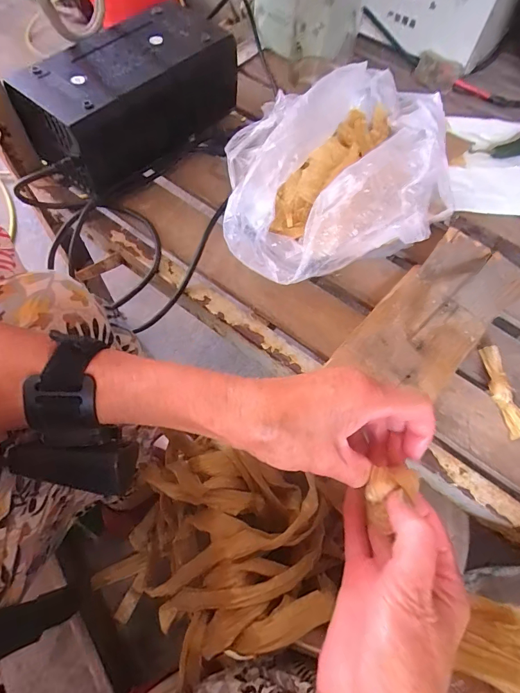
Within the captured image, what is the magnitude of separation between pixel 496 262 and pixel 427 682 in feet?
0.89

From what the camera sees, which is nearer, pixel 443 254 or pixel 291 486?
pixel 443 254

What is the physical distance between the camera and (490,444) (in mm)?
319

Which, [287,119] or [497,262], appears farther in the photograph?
[287,119]

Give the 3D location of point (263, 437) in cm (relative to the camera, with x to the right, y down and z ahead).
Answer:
(0.2, 4.8, 20.6)

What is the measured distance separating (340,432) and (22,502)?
218 millimetres

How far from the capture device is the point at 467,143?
0.47 m

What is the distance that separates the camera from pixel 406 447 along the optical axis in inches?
9.79

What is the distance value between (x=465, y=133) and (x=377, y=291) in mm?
261

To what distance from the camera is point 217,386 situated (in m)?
0.22

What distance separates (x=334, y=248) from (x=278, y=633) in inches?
12.98

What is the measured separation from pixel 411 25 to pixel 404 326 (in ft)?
1.40

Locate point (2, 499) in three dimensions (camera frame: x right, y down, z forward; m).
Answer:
(-0.168, 0.100, 0.258)

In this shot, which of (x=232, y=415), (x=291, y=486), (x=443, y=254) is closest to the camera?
(x=232, y=415)

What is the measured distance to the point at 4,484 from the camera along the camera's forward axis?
257 mm

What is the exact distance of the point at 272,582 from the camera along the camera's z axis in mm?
359

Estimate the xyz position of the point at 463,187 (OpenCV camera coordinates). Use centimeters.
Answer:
(22.8, -17.9, 44.0)

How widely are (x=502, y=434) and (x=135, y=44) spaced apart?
50.1cm

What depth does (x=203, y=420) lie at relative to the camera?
20.6 centimetres

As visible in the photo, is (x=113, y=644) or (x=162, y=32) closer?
(x=162, y=32)

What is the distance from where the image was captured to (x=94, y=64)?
0.38 meters

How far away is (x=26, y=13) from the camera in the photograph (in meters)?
1.32

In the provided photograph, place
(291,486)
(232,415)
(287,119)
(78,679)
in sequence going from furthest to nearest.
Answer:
(78,679), (291,486), (287,119), (232,415)
